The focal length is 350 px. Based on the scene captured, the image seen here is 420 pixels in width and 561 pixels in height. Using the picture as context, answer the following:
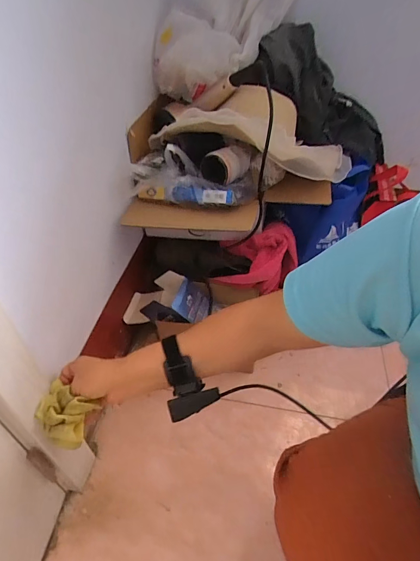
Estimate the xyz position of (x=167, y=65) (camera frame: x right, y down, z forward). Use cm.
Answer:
(-8.4, -42.1, 69.1)

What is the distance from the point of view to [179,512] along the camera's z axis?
620 millimetres

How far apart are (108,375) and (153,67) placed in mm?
663

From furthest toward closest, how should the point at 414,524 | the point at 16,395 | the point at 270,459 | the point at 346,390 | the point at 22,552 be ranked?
1. the point at 346,390
2. the point at 270,459
3. the point at 22,552
4. the point at 16,395
5. the point at 414,524

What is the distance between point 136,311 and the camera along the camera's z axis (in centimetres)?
79.8

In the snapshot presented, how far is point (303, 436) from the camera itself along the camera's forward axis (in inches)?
27.64

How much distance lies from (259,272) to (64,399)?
0.43 m

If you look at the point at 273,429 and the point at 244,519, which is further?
the point at 273,429

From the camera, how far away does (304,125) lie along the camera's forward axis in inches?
30.06

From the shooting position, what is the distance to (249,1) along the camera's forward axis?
682 millimetres

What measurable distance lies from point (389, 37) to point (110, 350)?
35.31 inches

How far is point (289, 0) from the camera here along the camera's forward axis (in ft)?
2.26

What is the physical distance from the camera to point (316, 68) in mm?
707

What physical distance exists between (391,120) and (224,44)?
43.0 cm

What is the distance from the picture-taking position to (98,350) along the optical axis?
0.78 meters

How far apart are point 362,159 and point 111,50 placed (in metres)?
0.61

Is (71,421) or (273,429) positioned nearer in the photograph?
(71,421)

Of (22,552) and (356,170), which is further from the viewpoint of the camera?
(356,170)

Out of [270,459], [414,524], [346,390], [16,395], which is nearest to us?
[414,524]

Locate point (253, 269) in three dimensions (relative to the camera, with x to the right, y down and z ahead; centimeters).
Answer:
(9.1, -2.2, 73.2)

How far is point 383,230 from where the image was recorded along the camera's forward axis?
0.831 ft

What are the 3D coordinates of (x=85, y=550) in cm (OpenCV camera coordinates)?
(-20.5, 44.5, 58.3)

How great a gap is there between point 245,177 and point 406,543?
61.6 centimetres
